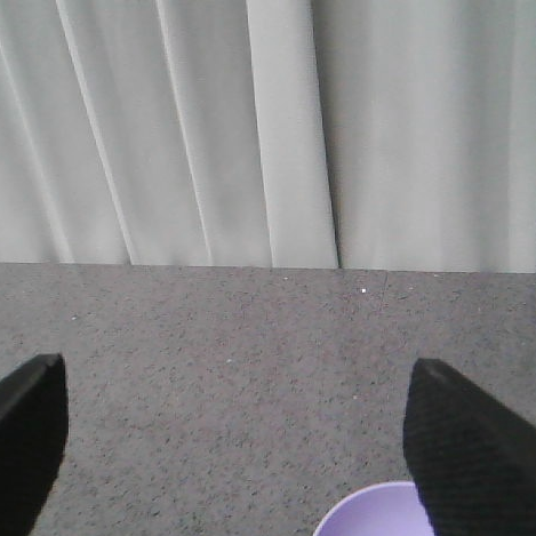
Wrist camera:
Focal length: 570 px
Question: Could you tell me how far to the left or right the bowl is from the fingers? Say it as you would aloud.
Answer: right: ten centimetres

Question: How far forward is the bowl, measured from the fingertips along where the gripper points? Say it as you would aloud.
Answer: twenty centimetres

